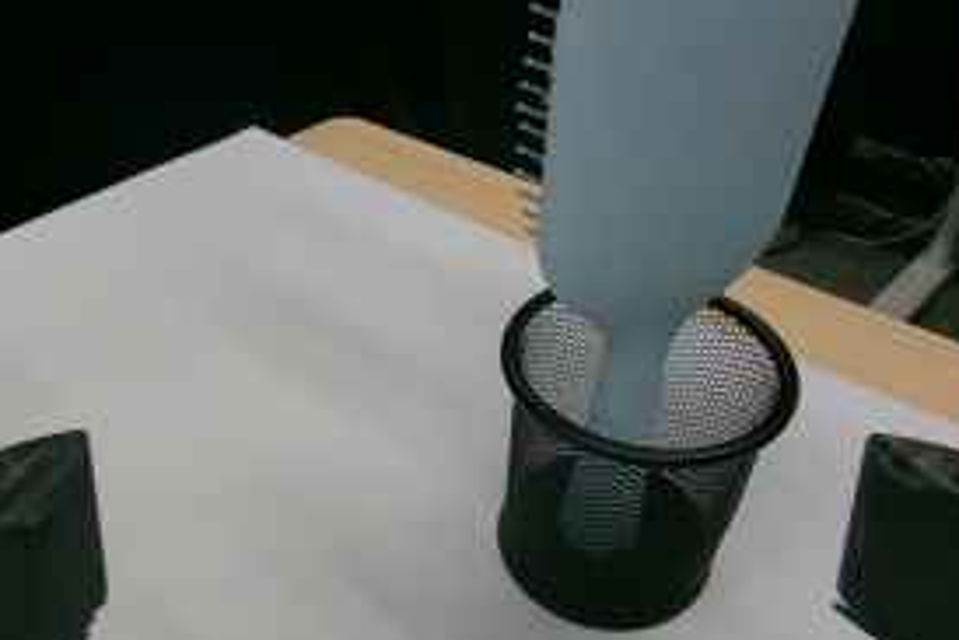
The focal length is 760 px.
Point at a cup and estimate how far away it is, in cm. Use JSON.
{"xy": [617, 512], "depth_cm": 23.3}
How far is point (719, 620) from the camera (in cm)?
27.7
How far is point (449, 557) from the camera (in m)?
0.303
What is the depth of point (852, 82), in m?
1.368
